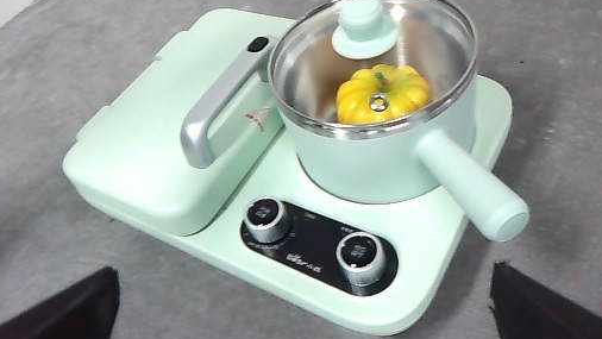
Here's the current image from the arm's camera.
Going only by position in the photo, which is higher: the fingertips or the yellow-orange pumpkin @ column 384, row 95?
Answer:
In the photo, the yellow-orange pumpkin @ column 384, row 95 appears higher than the fingertips.
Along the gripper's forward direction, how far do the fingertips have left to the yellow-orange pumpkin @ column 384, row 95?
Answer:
The approach depth from the fingertips to the yellow-orange pumpkin @ column 384, row 95 is about 9.8 in.
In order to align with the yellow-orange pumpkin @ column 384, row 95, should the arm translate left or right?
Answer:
The side of the gripper that the yellow-orange pumpkin @ column 384, row 95 is on is the right.
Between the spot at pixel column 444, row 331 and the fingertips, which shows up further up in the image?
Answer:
In the image, the fingertips appear further up.
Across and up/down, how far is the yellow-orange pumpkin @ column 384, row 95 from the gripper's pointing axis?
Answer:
Aligning the claw with the yellow-orange pumpkin @ column 384, row 95 in the tool frame takes 2.1 in to the right and 0.9 in down.
